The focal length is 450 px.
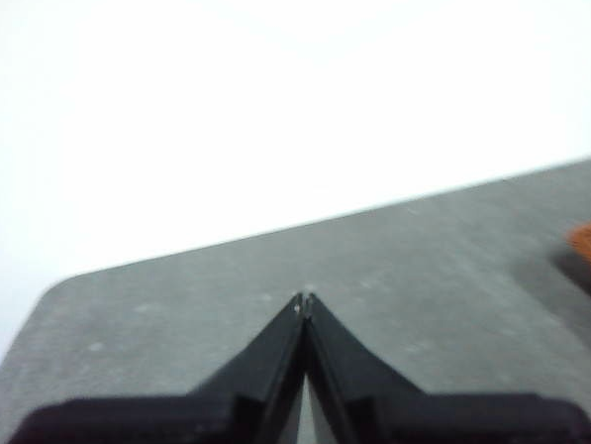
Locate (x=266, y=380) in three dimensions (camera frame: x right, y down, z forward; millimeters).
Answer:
(-5, 29, 84)

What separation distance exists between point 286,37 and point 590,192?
1.809ft

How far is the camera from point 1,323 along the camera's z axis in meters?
0.810

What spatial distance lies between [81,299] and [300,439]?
461 mm

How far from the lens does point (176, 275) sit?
74.1cm

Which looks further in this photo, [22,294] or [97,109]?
[22,294]

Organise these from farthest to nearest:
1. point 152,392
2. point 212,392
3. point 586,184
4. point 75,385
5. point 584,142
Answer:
point 584,142
point 586,184
point 75,385
point 152,392
point 212,392

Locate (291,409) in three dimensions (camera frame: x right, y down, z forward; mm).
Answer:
(-1, 43, 104)

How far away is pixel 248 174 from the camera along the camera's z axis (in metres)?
0.757

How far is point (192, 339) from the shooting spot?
0.589 metres

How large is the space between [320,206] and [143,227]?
0.307 m

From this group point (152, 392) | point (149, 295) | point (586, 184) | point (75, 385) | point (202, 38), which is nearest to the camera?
point (152, 392)

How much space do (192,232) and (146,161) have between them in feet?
0.478

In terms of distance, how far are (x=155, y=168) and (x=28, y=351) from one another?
315 mm

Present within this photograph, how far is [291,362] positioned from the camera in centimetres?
9.9

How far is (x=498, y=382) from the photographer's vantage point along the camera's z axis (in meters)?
0.450

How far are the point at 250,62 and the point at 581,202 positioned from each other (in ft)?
1.849

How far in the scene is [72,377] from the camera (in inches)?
22.34

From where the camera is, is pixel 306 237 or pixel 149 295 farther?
pixel 306 237

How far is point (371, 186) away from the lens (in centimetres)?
80.3

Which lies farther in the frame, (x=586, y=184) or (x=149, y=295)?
(x=586, y=184)

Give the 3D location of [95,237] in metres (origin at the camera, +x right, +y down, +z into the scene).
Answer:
(-0.335, 0.026, 0.765)

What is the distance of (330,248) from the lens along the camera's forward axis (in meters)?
0.728
